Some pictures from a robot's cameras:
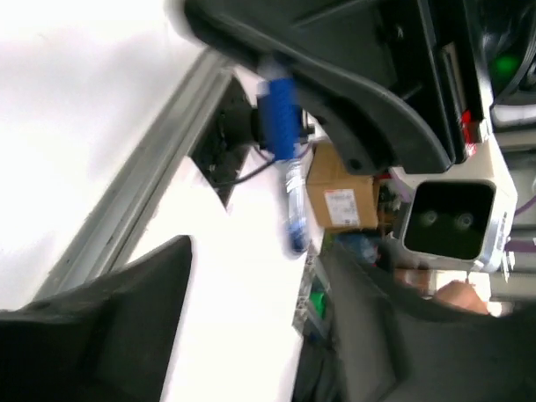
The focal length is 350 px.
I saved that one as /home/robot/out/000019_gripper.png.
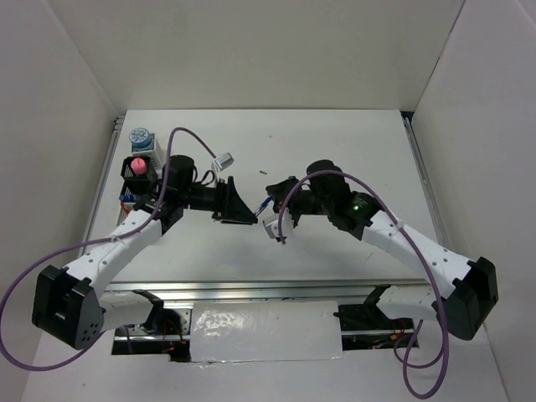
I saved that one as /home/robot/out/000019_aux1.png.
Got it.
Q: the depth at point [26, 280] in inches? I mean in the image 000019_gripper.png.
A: 11.4
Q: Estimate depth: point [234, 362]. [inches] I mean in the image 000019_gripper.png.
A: 22.4
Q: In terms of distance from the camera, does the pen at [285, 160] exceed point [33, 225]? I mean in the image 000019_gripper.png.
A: no
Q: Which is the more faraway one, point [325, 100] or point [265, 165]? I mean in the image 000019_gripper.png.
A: point [265, 165]
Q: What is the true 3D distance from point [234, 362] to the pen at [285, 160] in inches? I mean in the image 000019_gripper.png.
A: 20.8
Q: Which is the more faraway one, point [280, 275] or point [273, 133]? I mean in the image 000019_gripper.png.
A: point [280, 275]
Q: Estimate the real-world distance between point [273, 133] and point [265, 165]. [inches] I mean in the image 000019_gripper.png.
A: 21.0
